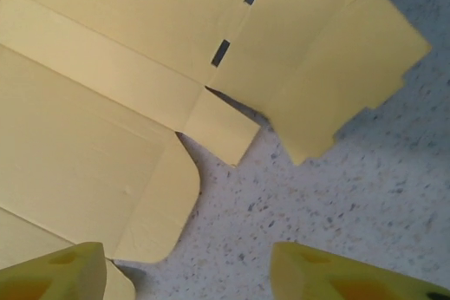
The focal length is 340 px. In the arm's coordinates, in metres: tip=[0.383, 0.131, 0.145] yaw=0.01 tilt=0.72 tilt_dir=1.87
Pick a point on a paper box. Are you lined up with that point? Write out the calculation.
Paper box: at (43, 129)
Where the gripper would land if it went straight down: (237, 231)
Gap right in the image ~ -0.134 m
Gap up in the image ~ 0.072 m
Image right, in the arm's axes = (cos(yaw), sin(yaw)) = (cos(0.01), sin(0.01)) = (1.000, 0.010)
Image up, in the arm's axes = (-sin(yaw), cos(yaw)) = (-0.010, 1.000)
Move = gap right * image right + gap up * image up = -0.134 * (1.000, 0.010) + 0.072 * (-0.010, 1.000) = (-0.135, 0.071) m
Target = tip + move = (0.383, 0.131) + (-0.135, 0.071) = (0.248, 0.202) m
Length of the move = sqrt((-0.135)**2 + 0.071**2) = 0.153 m
Lined up (within 0.02 m)? 0.153 >= 0.02, so no
